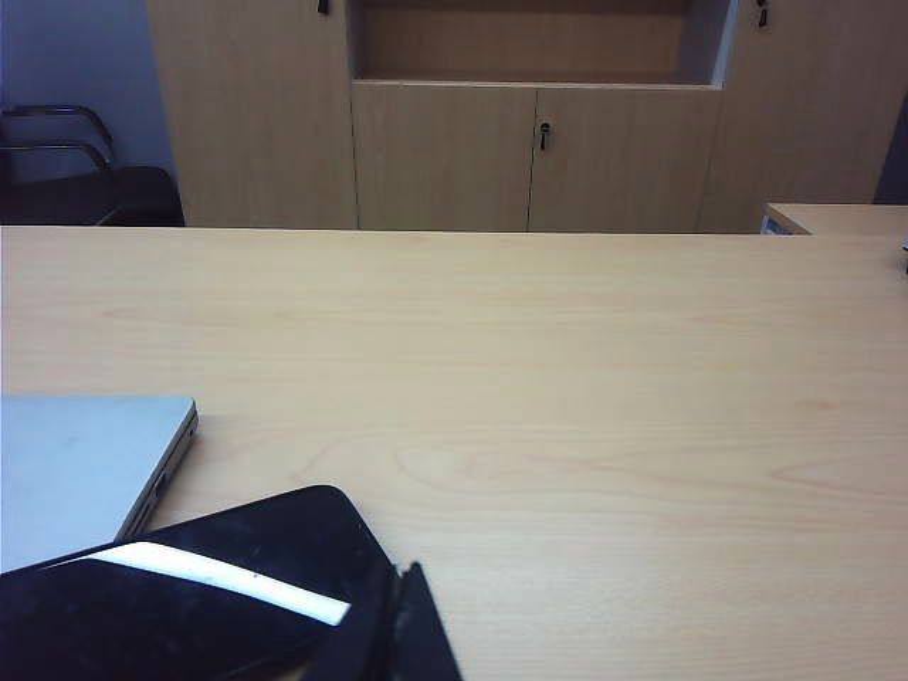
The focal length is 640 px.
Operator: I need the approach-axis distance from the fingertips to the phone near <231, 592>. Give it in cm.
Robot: 10.8
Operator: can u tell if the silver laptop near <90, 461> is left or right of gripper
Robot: left
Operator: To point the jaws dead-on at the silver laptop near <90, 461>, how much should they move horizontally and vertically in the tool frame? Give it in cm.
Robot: left by 18.3 / down by 14.3
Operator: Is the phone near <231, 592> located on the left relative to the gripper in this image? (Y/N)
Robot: Y
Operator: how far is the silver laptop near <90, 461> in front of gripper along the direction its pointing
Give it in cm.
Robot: 18.1
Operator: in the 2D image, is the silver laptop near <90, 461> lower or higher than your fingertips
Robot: higher
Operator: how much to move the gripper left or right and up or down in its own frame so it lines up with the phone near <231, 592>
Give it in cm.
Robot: left by 8.7 / down by 14.5
